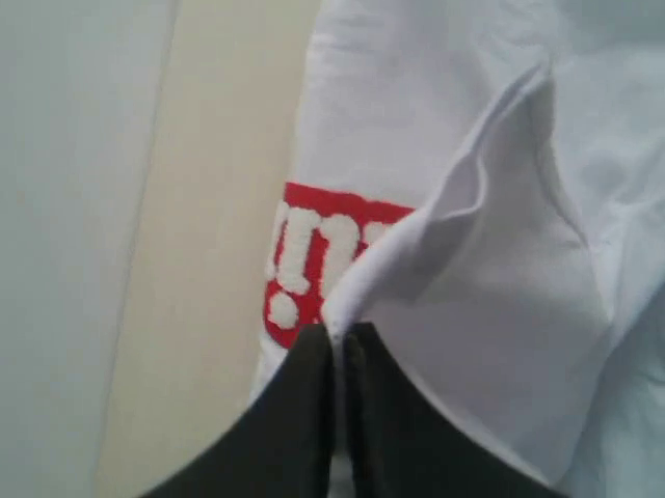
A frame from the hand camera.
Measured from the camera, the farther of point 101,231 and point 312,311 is point 101,231.
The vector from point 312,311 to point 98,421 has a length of 337 millimeters.
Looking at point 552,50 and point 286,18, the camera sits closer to point 552,50.
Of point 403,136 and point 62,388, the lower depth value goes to point 403,136.
